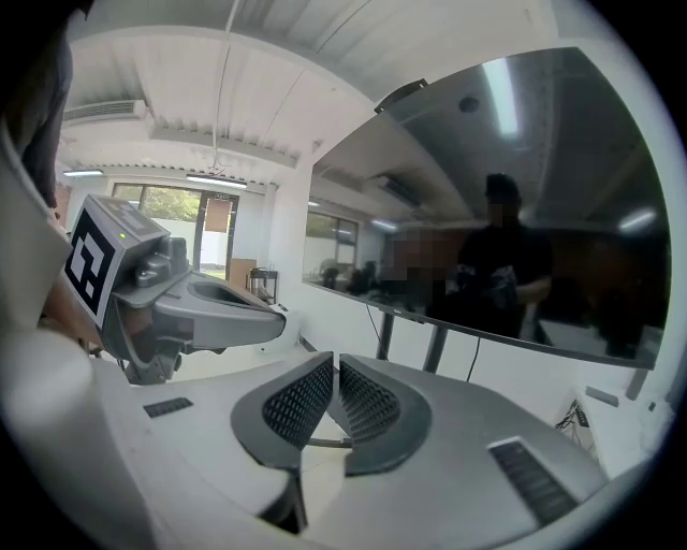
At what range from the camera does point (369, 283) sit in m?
0.498

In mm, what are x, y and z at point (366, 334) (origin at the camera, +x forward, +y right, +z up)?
(1211, 198, -486)

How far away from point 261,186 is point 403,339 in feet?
13.204

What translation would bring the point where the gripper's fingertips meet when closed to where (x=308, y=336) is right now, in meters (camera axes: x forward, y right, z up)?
(1.799, -0.394, -0.742)

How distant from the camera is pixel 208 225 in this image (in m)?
2.913

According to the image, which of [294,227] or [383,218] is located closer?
[383,218]

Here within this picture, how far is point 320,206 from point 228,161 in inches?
113.20

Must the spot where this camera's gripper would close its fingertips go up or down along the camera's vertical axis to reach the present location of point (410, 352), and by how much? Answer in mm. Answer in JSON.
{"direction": "down", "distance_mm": 455}

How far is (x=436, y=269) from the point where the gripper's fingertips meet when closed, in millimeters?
324

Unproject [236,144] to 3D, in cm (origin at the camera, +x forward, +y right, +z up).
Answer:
(177.9, -154.2, 189.0)

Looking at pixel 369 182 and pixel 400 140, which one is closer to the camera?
pixel 400 140

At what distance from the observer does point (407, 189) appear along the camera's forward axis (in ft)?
1.288

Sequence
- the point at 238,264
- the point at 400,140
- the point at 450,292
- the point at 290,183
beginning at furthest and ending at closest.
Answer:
1. the point at 238,264
2. the point at 290,183
3. the point at 400,140
4. the point at 450,292

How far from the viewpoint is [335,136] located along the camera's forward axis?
1660mm

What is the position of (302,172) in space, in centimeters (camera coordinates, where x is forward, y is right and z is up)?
(229.2, -61.4, 157.6)

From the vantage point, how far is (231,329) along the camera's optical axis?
0.316ft

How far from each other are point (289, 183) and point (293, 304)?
2.164m

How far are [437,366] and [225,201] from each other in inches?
170.12

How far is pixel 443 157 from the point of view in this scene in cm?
30.5

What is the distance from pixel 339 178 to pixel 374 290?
1.593 ft

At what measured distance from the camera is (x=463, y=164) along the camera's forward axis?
27.2 centimetres

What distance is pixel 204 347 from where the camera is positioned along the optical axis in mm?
85

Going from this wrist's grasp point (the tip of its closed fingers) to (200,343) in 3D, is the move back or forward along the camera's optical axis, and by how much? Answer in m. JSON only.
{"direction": "back", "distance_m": 0.024}

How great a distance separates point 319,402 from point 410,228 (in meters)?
0.408

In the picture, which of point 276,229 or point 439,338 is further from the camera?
point 276,229

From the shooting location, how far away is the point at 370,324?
1180mm

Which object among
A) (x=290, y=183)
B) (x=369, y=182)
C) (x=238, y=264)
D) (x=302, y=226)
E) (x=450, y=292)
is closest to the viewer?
(x=450, y=292)
